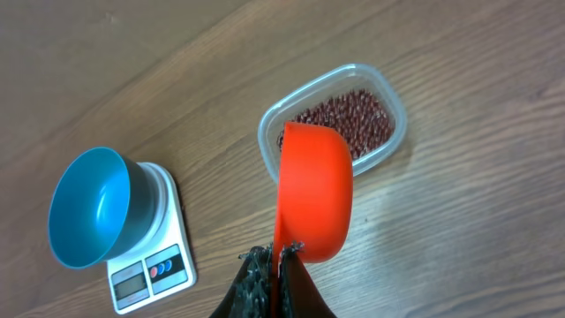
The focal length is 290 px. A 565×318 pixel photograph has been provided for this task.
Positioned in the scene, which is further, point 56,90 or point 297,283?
point 56,90

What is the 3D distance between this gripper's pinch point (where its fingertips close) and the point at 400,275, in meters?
0.27

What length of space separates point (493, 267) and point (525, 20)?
28.3 centimetres

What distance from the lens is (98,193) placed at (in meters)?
0.47

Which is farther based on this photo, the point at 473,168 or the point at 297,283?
the point at 473,168

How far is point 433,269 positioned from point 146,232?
37.3cm

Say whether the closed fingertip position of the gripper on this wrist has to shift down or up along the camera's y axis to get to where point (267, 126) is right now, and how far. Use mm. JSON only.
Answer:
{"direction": "up", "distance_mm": 72}

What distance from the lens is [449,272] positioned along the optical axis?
296 mm

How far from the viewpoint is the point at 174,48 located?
563 mm

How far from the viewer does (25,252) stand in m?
0.59

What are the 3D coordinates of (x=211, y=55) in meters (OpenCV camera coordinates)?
(-0.126, -0.187, 0.523)

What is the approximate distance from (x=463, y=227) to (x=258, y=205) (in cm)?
24.8

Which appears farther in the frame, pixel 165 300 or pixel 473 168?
pixel 165 300

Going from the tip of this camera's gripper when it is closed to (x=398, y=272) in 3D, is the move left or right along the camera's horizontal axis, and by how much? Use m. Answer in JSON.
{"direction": "right", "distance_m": 0.131}

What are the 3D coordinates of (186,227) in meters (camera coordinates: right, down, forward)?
(-0.145, 0.108, 0.443)

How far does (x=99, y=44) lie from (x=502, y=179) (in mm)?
642

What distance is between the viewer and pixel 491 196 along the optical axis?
299 mm

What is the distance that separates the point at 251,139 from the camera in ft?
1.44

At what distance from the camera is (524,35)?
0.33 meters

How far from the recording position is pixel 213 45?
1.732ft

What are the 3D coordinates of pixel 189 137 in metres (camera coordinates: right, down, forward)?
(-0.155, -0.034, 0.490)

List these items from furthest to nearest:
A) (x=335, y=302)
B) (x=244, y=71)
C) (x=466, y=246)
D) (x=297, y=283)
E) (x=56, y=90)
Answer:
(x=56, y=90) → (x=244, y=71) → (x=335, y=302) → (x=466, y=246) → (x=297, y=283)

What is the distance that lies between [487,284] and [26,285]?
769 mm

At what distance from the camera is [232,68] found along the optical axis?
19.41 inches

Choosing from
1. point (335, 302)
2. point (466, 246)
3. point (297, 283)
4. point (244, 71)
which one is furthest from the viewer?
point (244, 71)

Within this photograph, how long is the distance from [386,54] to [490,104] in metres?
0.14

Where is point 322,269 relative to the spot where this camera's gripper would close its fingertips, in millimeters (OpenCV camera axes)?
(52, 102, 253)
